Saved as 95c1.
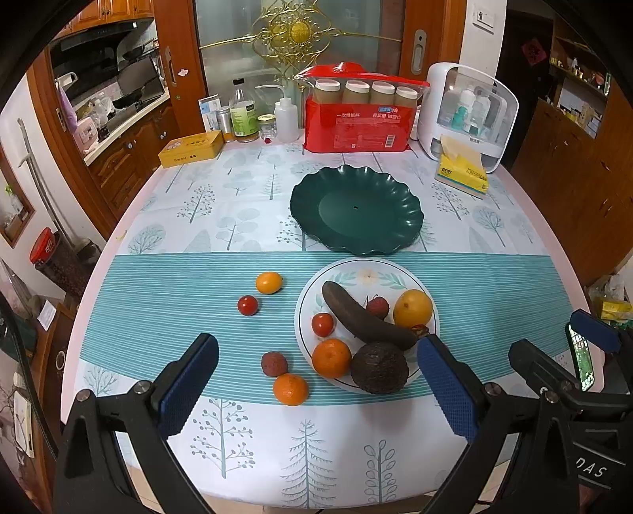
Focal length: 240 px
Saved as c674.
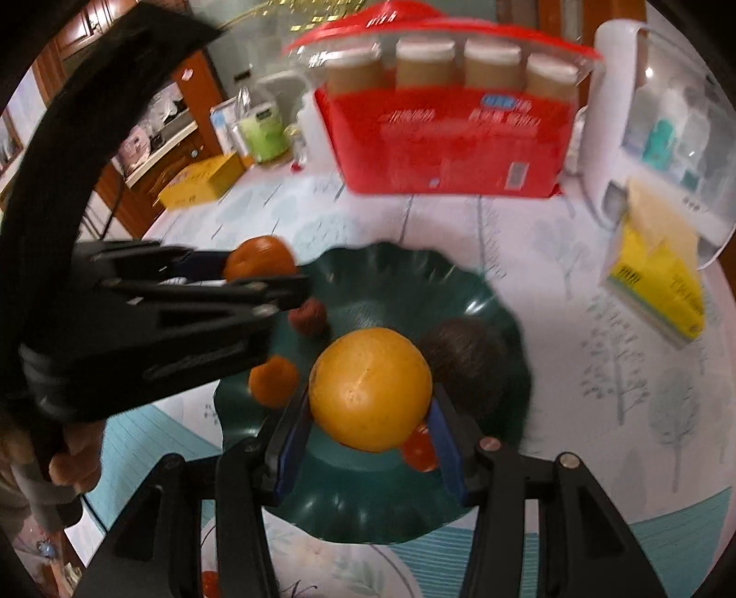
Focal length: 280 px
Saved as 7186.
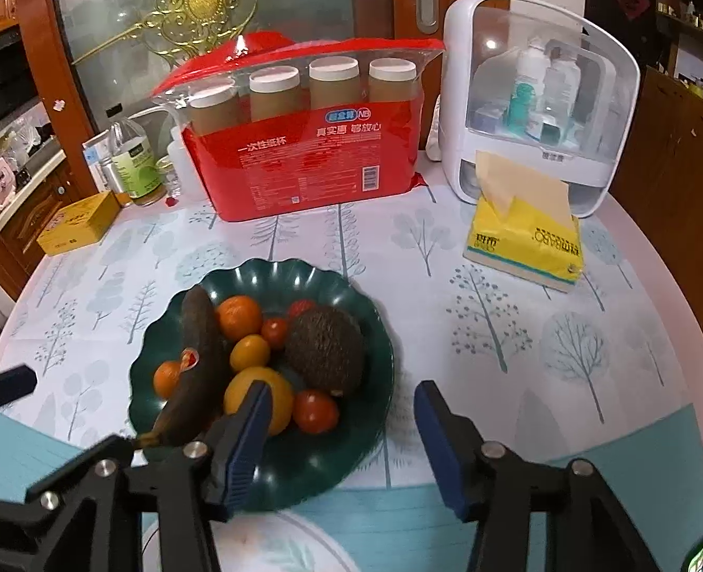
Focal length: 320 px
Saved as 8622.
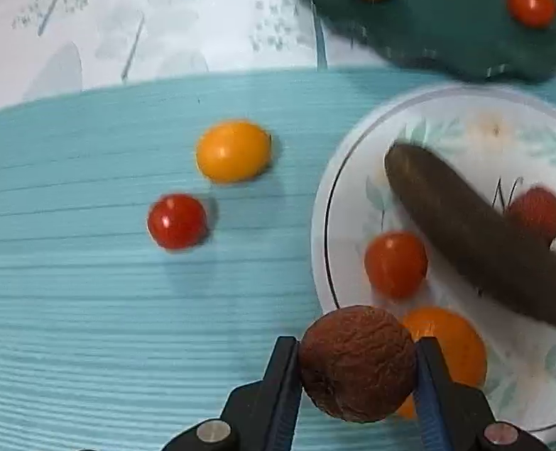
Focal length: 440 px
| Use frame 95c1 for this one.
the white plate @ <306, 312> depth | 33 cm |
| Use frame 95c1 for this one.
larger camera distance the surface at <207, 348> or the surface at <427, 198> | The surface at <427, 198> |
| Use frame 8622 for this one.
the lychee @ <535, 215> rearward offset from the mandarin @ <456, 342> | 3 cm |
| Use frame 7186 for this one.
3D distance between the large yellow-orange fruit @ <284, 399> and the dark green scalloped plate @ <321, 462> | 5 cm |
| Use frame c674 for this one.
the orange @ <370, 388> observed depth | 10 cm |
